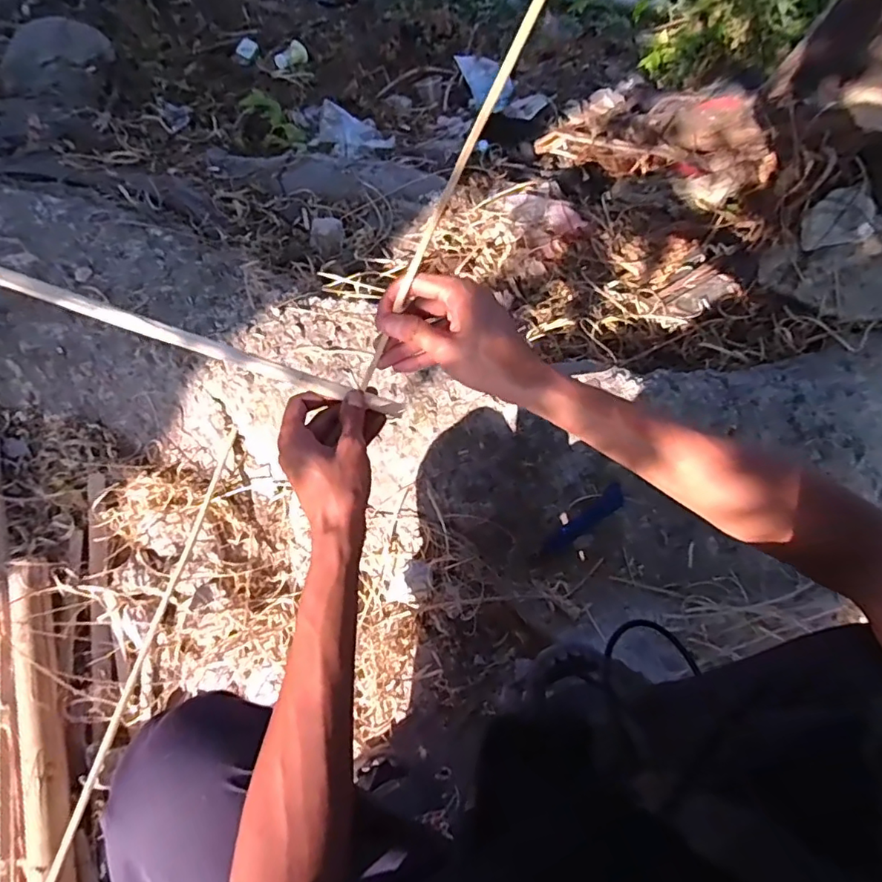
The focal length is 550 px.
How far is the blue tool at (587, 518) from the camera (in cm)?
81.4
